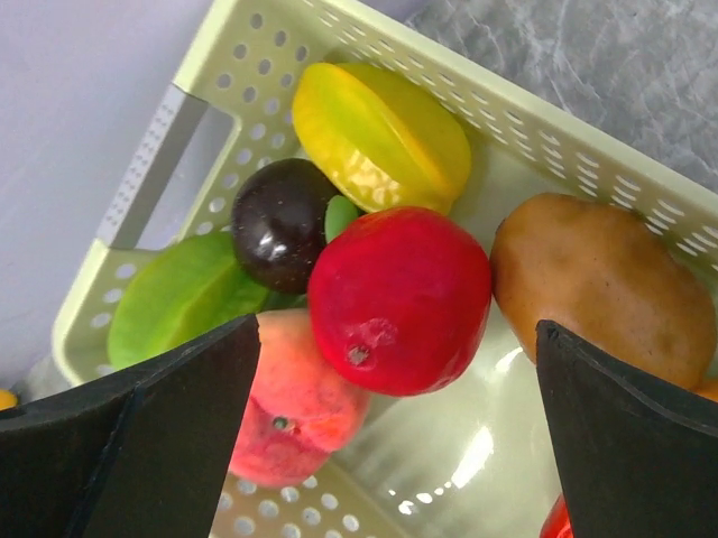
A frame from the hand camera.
As the crow flies, the basket @ column 646, row 196 to the point at column 679, row 350 is 2.1 inches.
The distance of the point at column 491, row 494 from the point at column 314, row 142 is about 7.4 inches.
Measured from the camera, the point at column 314, row 142 is 8.9 inches away.
The distance from the camera to the basket @ column 646, row 196 is 5.9 inches.
